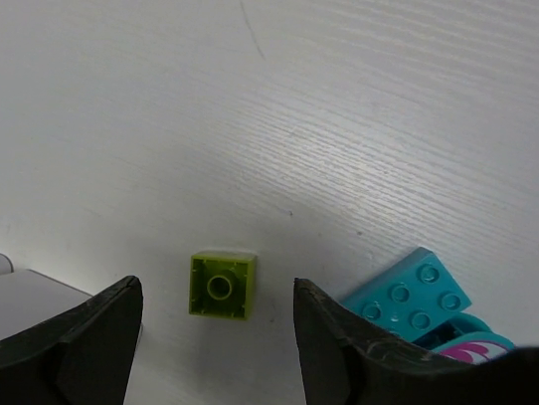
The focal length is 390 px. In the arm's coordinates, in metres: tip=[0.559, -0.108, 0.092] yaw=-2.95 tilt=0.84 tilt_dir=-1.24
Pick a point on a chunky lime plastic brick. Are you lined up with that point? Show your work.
Chunky lime plastic brick: pixel (223, 276)
Going straight down, the gripper lands at: (236, 269)
Error right in the image ≈ -0.006 m
Error up in the image ≈ -0.004 m
Image right, in the arm's axes = (cos(yaw), sin(yaw)) = (cos(-2.95), sin(-2.95)) = (-0.982, -0.190)
Image up, in the arm's axes = (-sin(yaw), cos(yaw)) = (0.190, -0.982)
Move = error right × image right + error up × image up = -0.006 × (-0.982, -0.190) + (-0.004) × (0.190, -0.982) = (0.005, 0.005) m
New position = tip + move = (0.559, -0.108) + (0.005, 0.005) = (0.564, -0.103) m
Length of the move = √(0.005² + 0.005²) = 0.007 m
Lined up (within 0.02 m)? 0.007 < 0.02, so yes
